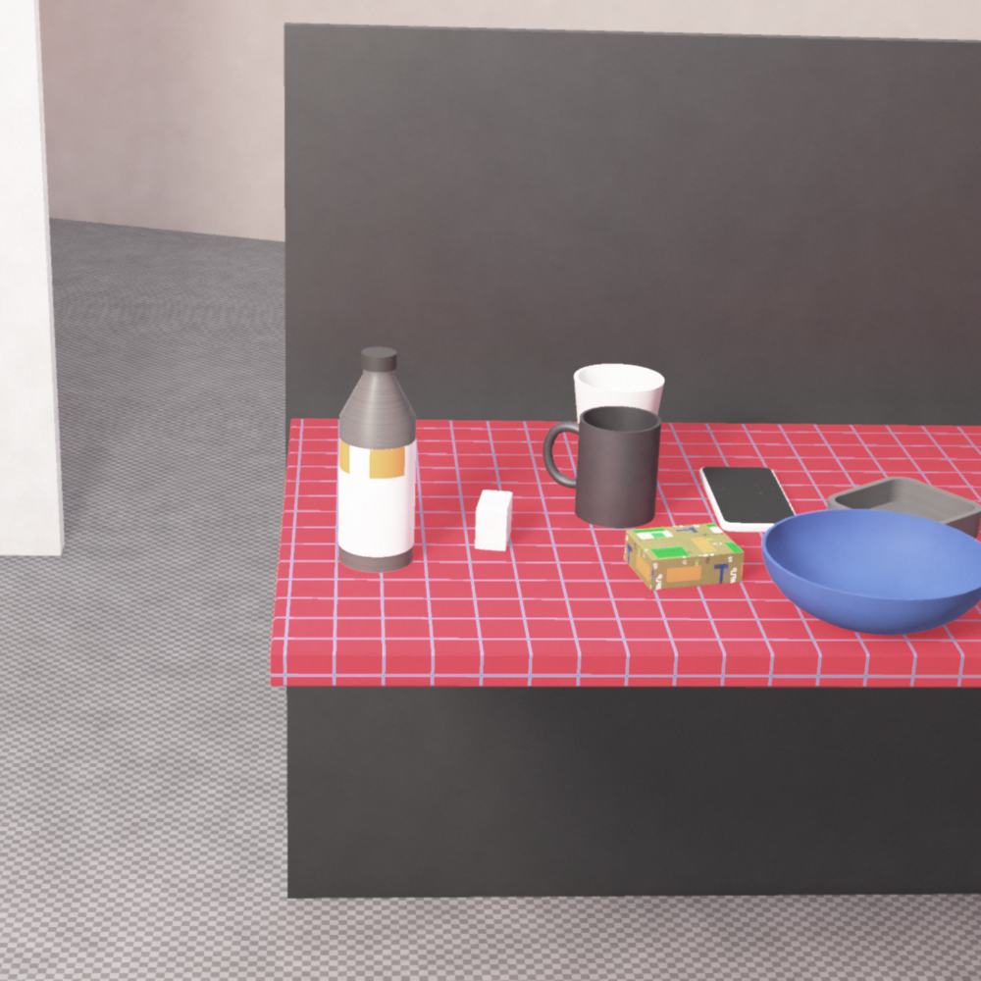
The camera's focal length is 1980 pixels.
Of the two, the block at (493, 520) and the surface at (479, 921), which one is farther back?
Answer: It's the surface at (479, 921).
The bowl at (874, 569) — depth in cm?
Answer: That's 171 centimeters.
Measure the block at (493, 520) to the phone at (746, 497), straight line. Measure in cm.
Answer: Straight line: 27 centimeters.
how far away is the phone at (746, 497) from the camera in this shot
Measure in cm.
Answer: It's 187 centimeters away.
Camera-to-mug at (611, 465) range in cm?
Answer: 179 centimeters.
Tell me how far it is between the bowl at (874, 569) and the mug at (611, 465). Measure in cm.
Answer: They're about 25 centimeters apart.
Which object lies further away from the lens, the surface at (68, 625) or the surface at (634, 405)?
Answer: The surface at (68, 625) lies farther out.
